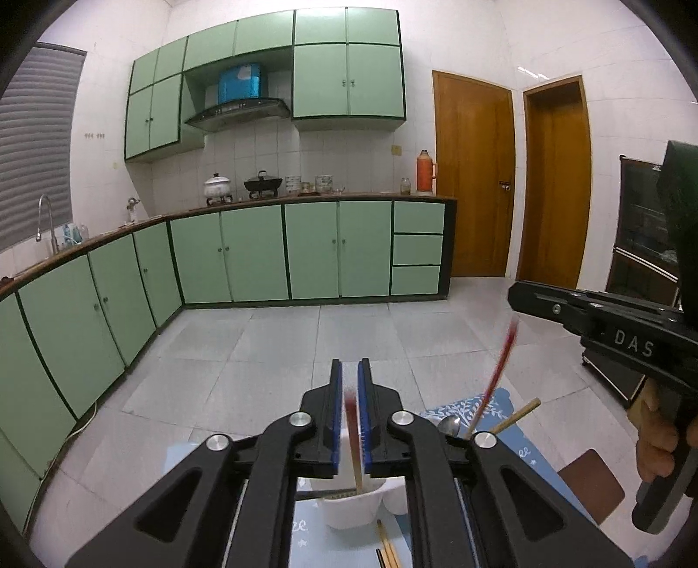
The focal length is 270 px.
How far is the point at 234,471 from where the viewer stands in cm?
6.5

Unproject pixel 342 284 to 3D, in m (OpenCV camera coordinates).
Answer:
(-0.044, -0.094, 1.932)

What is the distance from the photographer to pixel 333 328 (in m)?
1.684

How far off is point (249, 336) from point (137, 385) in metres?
0.787

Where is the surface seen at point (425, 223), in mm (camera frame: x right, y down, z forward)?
(534, -516, 1763)

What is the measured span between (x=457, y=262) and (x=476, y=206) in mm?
591

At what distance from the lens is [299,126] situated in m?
1.737

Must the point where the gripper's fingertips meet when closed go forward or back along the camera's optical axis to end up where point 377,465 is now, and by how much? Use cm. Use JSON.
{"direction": "back", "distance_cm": 6.6}

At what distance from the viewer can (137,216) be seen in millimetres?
1733

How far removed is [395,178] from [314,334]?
4.892 feet

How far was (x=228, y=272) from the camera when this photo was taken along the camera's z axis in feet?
6.075

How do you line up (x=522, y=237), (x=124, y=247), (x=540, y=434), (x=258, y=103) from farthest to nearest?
1. (x=522, y=237)
2. (x=258, y=103)
3. (x=124, y=247)
4. (x=540, y=434)

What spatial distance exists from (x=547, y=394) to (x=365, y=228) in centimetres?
151.2

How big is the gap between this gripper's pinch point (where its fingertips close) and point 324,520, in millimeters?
246

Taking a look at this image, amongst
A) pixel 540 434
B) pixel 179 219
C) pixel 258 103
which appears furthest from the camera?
pixel 179 219

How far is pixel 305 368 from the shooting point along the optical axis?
1323 mm

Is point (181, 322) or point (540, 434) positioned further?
point (181, 322)

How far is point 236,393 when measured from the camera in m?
1.130

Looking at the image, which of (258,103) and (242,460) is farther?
(258,103)

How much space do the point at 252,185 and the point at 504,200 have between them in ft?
7.622

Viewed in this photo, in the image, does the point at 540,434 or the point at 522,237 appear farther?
the point at 522,237

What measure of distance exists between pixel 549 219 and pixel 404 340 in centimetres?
195.1

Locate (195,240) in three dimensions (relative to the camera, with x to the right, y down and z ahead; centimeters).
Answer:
(-114.7, -42.6, 173.2)

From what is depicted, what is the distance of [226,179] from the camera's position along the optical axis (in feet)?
5.959

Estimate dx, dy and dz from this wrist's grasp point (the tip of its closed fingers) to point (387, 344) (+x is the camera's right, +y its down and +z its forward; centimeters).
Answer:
(22.3, 23.5, 138.6)

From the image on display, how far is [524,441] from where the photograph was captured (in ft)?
1.057

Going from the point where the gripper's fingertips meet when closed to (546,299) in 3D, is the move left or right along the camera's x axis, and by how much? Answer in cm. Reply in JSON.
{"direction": "right", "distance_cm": 10.8}
